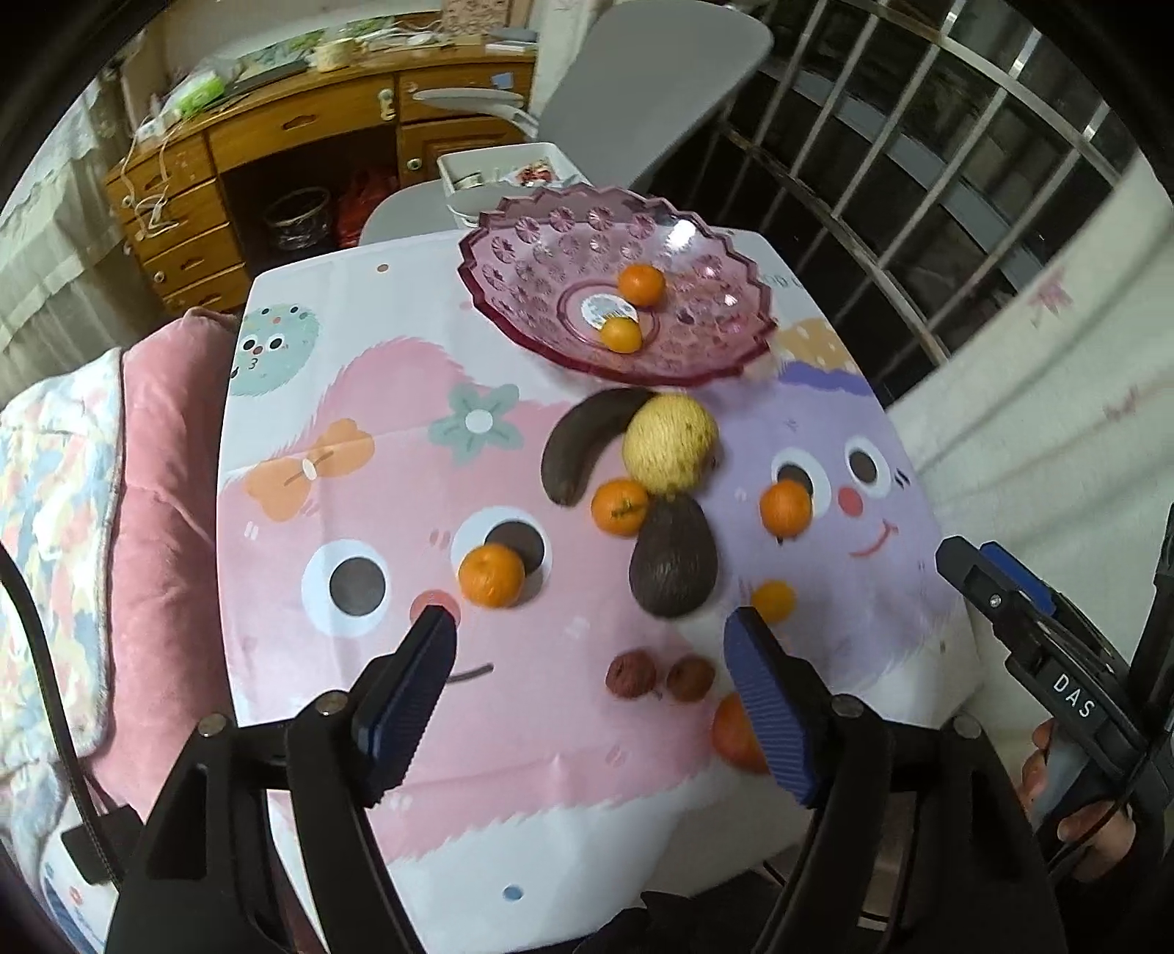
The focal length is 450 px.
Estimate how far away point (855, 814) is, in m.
0.049
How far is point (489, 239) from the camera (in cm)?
34.6
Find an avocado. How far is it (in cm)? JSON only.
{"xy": [674, 558], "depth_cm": 26.7}
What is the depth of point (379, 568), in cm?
28.1
